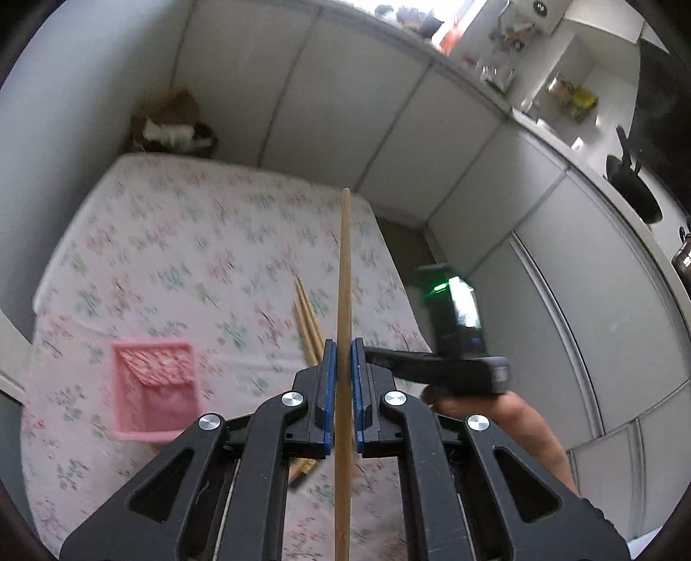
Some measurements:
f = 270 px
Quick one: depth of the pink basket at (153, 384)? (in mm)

208 millimetres.

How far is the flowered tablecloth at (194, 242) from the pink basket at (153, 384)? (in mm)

212 millimetres.

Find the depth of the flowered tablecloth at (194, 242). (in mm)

340 millimetres.

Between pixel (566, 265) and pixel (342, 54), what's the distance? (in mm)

910 millimetres.

